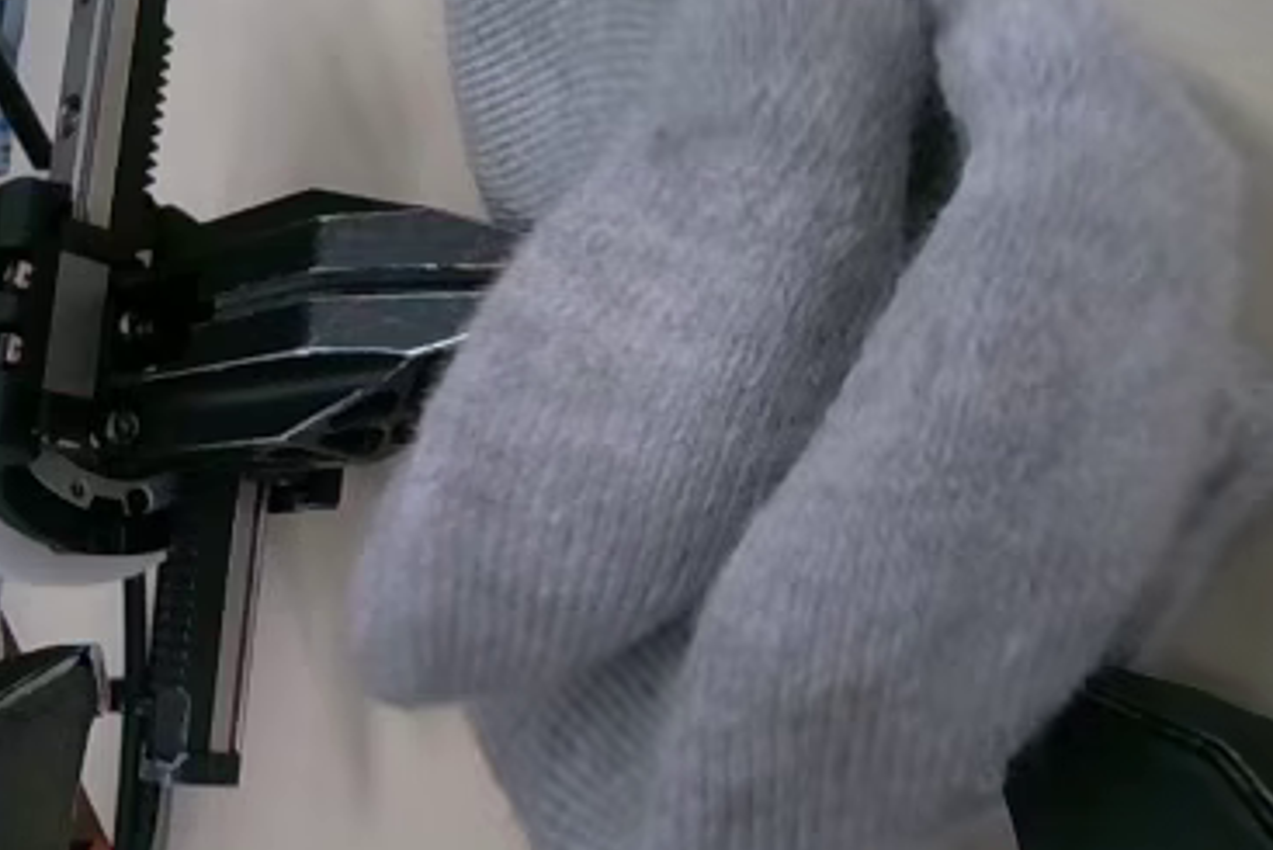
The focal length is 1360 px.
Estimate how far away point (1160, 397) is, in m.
0.075
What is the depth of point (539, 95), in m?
0.115
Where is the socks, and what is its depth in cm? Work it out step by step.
Pixel: (823, 383)
Edge pixels: (358, 613), (1169, 67)
Apparent size = √((1169 − 358)² + (613 − 67)²) = 978 px
Physical size ≈ 5.9 cm
Depth = focal length × physical size / apparent size = 1360 × 5.9 / 978 = 8.2 cm
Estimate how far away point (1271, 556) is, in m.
0.087
